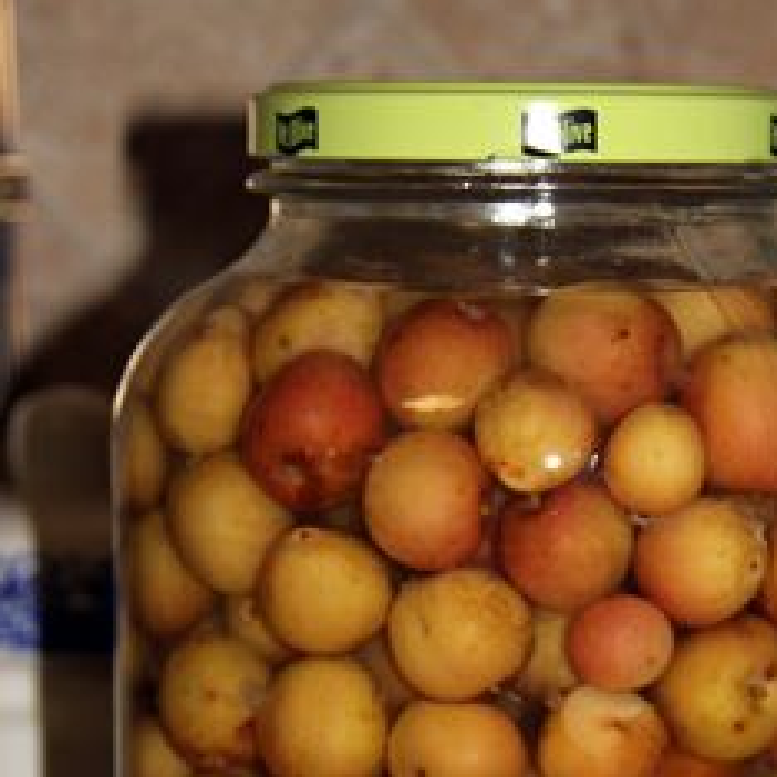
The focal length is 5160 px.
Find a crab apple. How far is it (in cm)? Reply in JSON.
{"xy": [758, 413], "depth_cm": 98.4}
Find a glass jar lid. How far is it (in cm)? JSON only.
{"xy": [522, 121], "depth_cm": 96.2}
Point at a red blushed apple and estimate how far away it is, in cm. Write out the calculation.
Pixel: (313, 430)
Edge pixels: (287, 506), (337, 350)
Apparent size = sqrt((337 - 287)^2 + (506 - 350)^2) = 164 px
True size ≈ 3.1 cm
Distance from the camera = focal length * true size / apparent size = 5160 * 3.1 / 164 = 97.5 cm
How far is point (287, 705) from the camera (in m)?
0.986
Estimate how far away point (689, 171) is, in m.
0.995
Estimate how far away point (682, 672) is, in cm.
98.2
